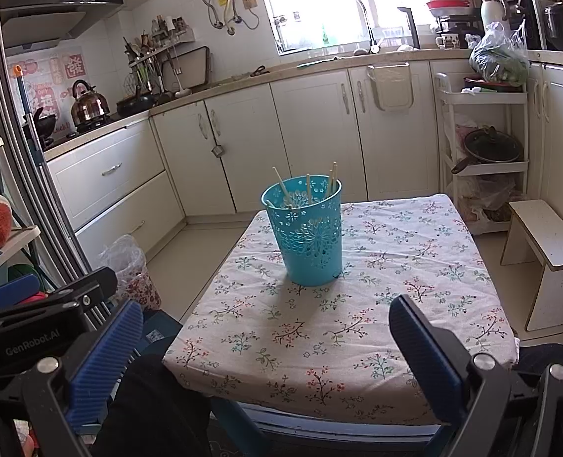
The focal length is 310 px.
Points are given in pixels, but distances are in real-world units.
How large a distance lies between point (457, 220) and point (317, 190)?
31.9 cm

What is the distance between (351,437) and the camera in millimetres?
607

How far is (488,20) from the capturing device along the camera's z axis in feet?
2.840

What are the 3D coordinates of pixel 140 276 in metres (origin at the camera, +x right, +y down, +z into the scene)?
(-0.558, 0.197, 1.104)

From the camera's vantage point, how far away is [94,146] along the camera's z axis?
3.904 ft

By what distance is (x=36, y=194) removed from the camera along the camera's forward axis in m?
0.526

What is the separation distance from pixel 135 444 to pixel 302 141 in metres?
1.358

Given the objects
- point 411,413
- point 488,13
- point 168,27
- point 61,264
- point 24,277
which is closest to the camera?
point 24,277

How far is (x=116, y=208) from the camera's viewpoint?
1340mm

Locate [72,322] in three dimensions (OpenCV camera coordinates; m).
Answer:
(-0.091, 0.043, 0.106)

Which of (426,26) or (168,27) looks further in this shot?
(168,27)

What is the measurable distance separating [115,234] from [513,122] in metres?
1.930

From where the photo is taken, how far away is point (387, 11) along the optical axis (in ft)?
4.612

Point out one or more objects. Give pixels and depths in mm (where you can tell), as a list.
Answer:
- teal perforated holder (309, 231): 454 mm
- white stool (548, 251)
- floral cloth (346, 310): 447 mm

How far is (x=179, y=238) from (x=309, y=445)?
1.439 metres

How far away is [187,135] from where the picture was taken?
155.3cm

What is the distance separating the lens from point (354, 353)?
0.369 metres

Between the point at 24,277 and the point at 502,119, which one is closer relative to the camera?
the point at 24,277
